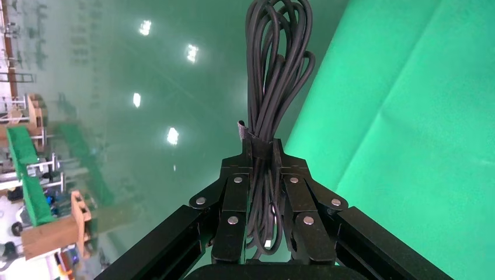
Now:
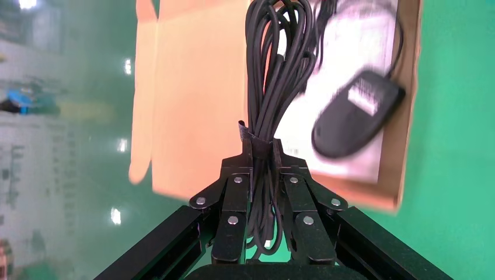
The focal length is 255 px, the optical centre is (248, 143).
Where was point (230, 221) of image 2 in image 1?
on the gripper
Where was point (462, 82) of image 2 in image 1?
out of view
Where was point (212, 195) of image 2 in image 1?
on the gripper
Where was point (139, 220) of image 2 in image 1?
[209, 28]
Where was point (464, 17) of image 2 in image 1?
out of view
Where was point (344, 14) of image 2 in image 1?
out of view
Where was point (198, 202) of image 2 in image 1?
on the gripper
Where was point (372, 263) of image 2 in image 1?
on the gripper
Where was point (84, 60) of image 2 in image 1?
out of view
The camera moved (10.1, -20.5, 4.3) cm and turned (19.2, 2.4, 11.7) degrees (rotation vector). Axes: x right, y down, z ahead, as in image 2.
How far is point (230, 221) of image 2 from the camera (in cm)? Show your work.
Match in image 1: it moves with the camera, so can't triangulate
Depth by eye ≈ 9.3 cm
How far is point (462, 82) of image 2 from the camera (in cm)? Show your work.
Match in image 1: out of view, so can't triangulate
Depth by eye ≈ 21.7 cm
